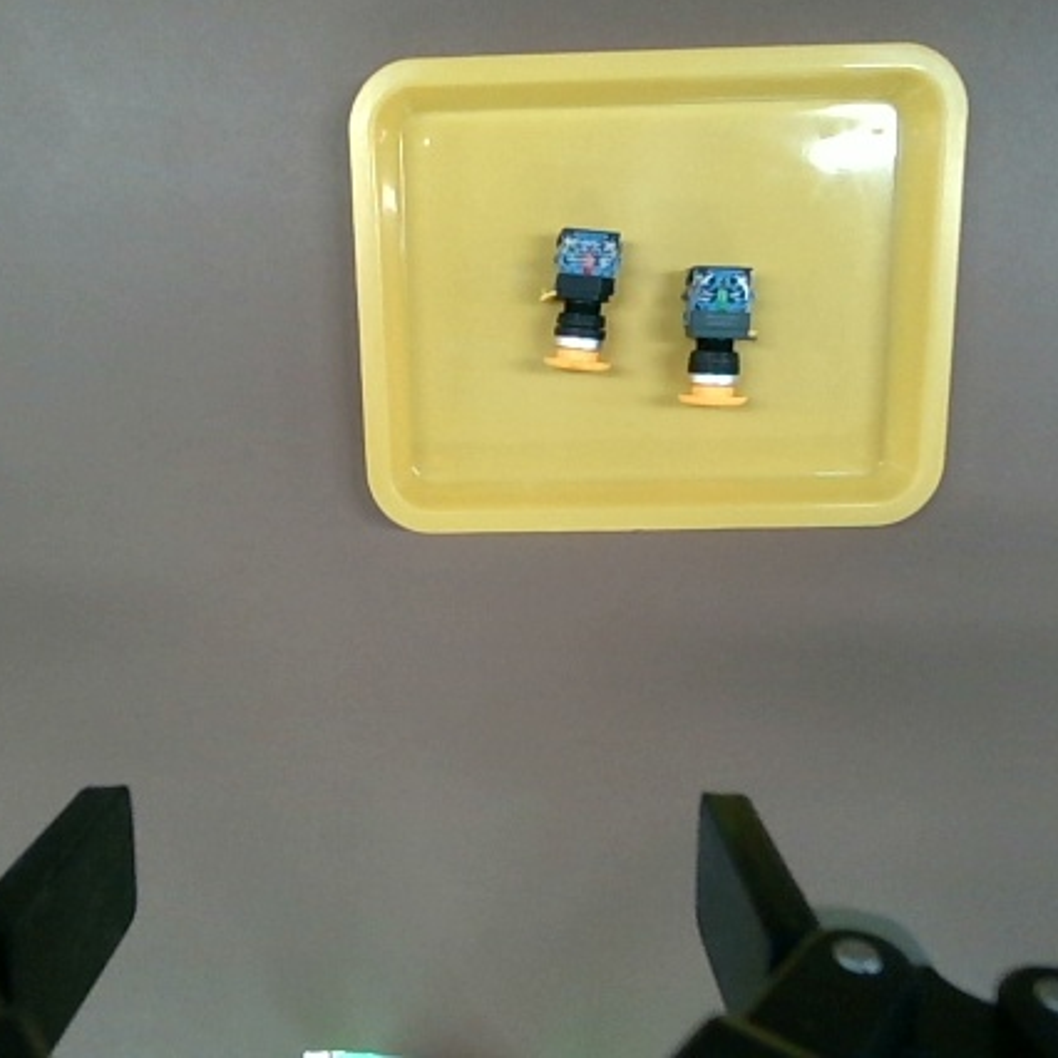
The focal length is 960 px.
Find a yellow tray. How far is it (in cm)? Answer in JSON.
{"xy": [805, 165], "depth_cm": 54.5}
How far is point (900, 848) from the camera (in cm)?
62.3
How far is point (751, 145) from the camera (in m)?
0.54
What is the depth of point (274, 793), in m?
0.64
